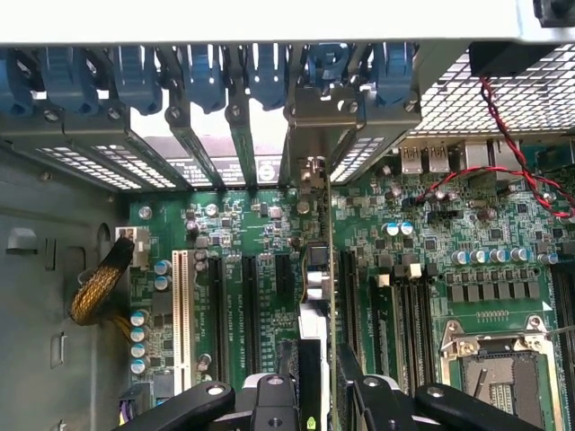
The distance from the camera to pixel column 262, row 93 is 4 in.
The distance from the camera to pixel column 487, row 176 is 9 in.
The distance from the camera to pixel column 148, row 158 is 6 in.
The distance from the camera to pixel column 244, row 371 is 8 in.
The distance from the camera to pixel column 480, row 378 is 9 in.
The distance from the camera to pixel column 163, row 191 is 9 in.
